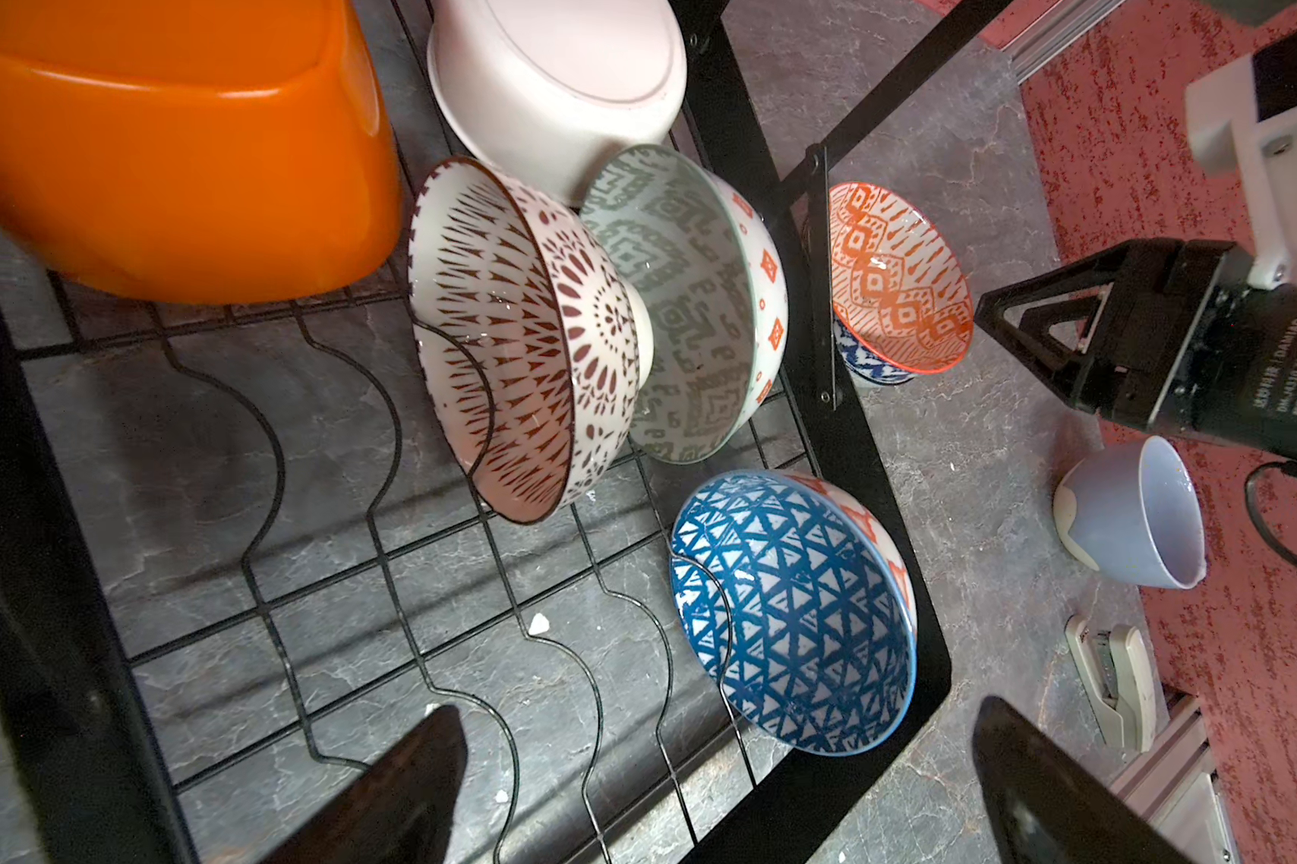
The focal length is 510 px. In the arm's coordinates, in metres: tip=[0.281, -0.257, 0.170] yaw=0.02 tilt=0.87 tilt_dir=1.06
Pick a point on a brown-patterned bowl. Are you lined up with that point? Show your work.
Brown-patterned bowl: at (509, 340)
Going straight down, the gripper lands at: (527, 646)
Error right in the image ~ -0.023 m
Error up in the image ~ 0.121 m
Image right, in the arm's axes = (cos(yaw), sin(yaw)) = (cos(0.02), sin(0.02)) = (1.000, 0.020)
Image up, in the arm's axes = (-sin(yaw), cos(yaw)) = (-0.020, 1.000)
Move = error right * image right + error up * image up = -0.023 * (1.000, 0.020) + 0.121 * (-0.020, 1.000) = (-0.025, 0.121) m
Target = tip + move = (0.281, -0.257) + (-0.025, 0.121) = (0.256, -0.136) m
Distance to move = sqrt((-0.025)**2 + 0.121**2) = 0.124 m
Lined up (within 0.02 m)? 0.124 >= 0.02, so no
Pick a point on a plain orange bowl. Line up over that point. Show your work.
Plain orange bowl: at (177, 143)
Going straight down, the gripper lands at: (527, 646)
Error right in the image ~ -0.111 m
Error up in the image ~ 0.122 m
Image right, in the arm's axes = (cos(yaw), sin(yaw)) = (cos(0.02), sin(0.02)) = (1.000, 0.020)
Image up, in the arm's axes = (-sin(yaw), cos(yaw)) = (-0.020, 1.000)
Move = error right * image right + error up * image up = -0.111 * (1.000, 0.020) + 0.122 * (-0.020, 1.000) = (-0.113, 0.120) m
Target = tip + move = (0.281, -0.257) + (-0.113, 0.120) = (0.168, -0.137) m
Distance to move = sqrt((-0.113)**2 + 0.120**2) = 0.165 m
Lined up before moving (within 0.02 m)? 0.165 >= 0.02, so no
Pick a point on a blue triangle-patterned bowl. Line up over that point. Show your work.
Blue triangle-patterned bowl: at (792, 616)
Going straight down, the gripper lands at: (527, 646)
Error right in the image ~ 0.107 m
Error up in the image ~ 0.010 m
Image right, in the arm's axes = (cos(yaw), sin(yaw)) = (cos(0.02), sin(0.02)) = (1.000, 0.020)
Image up, in the arm's axes = (-sin(yaw), cos(yaw)) = (-0.020, 1.000)
Move = error right * image right + error up * image up = 0.107 * (1.000, 0.020) + 0.010 * (-0.020, 1.000) = (0.107, 0.012) m
Target = tip + move = (0.281, -0.257) + (0.107, 0.012) = (0.388, -0.245) m
Distance to move = sqrt(0.107**2 + 0.012**2) = 0.108 m
Lined up before moving (within 0.02 m)? 0.108 >= 0.02, so no
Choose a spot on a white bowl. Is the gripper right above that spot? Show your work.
White bowl: at (549, 70)
Going straight down, the gripper lands at: (527, 646)
Error right in the image ~ -0.025 m (measured in the arm's xy plane; from this camera angle, the point appears right of the landing spot)
Error up in the image ~ 0.203 m
Image right, in the arm's axes = (cos(yaw), sin(yaw)) = (cos(0.02), sin(0.02)) = (1.000, 0.020)
Image up, in the arm's axes = (-sin(yaw), cos(yaw)) = (-0.020, 1.000)
Move = error right * image right + error up * image up = -0.025 * (1.000, 0.020) + 0.203 * (-0.020, 1.000) = (-0.029, 0.203) m
Target = tip + move = (0.281, -0.257) + (-0.029, 0.203) = (0.252, -0.054) m
Distance to move = sqrt((-0.029)**2 + 0.203**2) = 0.205 m
Lined up (within 0.02 m)? 0.205 >= 0.02, so no
